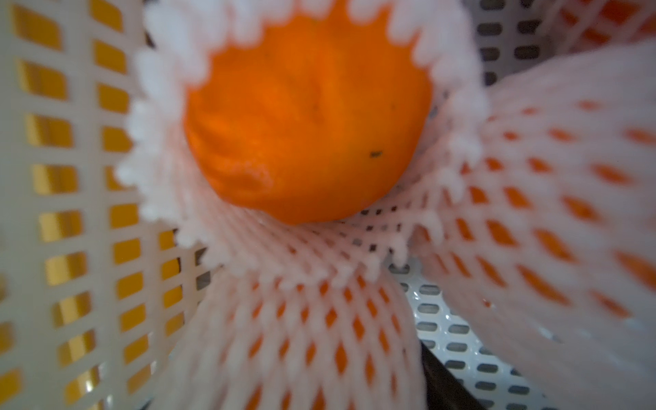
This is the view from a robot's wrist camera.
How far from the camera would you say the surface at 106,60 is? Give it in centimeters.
6.1 centimeters
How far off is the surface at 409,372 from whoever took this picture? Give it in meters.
0.061 meters
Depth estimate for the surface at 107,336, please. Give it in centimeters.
6.5 centimeters
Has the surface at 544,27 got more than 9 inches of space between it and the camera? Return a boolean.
false
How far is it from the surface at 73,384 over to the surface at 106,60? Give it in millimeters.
80 millimeters
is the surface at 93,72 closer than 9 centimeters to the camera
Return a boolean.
true
